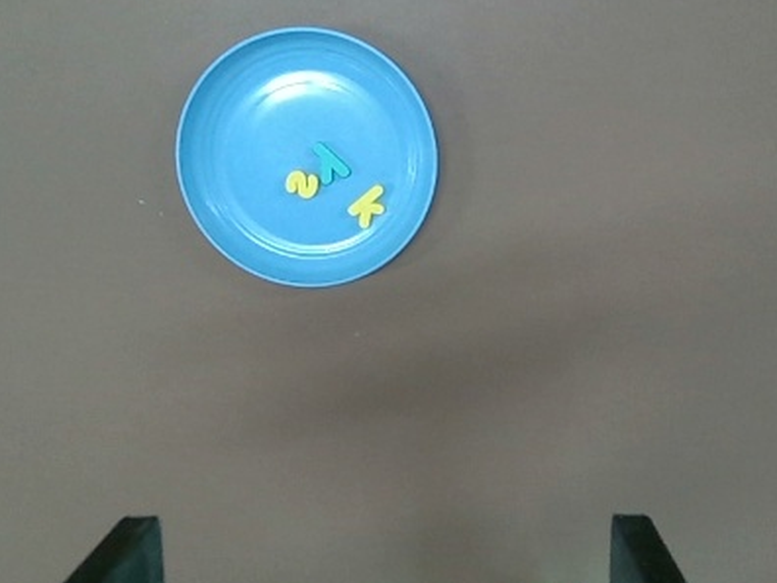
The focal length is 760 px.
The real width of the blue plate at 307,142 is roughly 196 millimeters.
